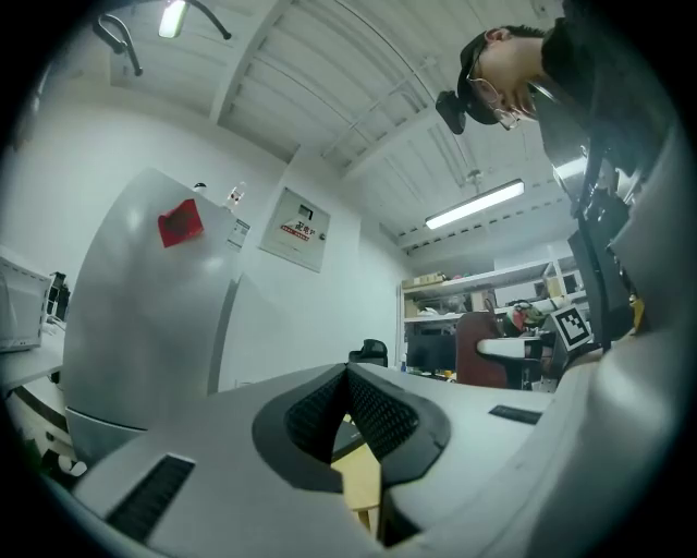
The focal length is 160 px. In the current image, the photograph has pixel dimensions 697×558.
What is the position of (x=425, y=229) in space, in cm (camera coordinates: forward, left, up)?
(255.0, -130.0, 85.3)

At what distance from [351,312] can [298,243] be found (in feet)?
2.344

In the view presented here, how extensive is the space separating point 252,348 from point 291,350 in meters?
0.250

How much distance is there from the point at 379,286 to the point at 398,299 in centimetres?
46.8

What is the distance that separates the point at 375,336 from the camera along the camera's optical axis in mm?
1897

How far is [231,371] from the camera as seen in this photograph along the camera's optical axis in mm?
708

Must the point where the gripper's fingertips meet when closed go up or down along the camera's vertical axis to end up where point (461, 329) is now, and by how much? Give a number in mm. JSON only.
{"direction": "down", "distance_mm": 32}

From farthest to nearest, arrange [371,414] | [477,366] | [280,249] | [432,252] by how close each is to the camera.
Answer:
1. [432,252]
2. [280,249]
3. [477,366]
4. [371,414]

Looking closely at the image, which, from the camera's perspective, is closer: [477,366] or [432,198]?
[477,366]

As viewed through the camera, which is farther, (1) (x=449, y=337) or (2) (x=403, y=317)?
(2) (x=403, y=317)

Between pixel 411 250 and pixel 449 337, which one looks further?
pixel 411 250

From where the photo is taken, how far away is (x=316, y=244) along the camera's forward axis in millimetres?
1275

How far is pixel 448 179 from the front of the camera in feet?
5.447

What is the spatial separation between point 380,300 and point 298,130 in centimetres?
217.0

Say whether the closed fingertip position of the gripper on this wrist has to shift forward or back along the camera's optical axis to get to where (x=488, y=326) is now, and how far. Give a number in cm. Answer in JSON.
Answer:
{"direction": "forward", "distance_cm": 10.3}

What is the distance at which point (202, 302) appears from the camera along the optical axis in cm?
45.7

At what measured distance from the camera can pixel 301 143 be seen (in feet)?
4.623

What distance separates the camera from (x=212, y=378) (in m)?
0.638

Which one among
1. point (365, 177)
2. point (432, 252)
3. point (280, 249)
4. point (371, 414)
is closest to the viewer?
point (371, 414)

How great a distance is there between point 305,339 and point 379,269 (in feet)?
4.853

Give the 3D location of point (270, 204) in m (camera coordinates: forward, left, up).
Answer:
(1.051, 0.555, 0.543)

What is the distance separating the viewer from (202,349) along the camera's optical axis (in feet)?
1.420

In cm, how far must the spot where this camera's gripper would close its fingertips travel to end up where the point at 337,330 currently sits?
120.4

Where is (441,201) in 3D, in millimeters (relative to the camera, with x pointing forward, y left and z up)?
(2002, -1319, 1115)

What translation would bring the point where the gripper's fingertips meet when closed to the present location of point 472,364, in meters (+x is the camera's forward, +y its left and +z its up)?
(0.099, -0.191, -0.083)

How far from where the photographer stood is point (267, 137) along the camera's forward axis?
130.9cm

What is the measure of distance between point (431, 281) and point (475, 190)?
139.8cm
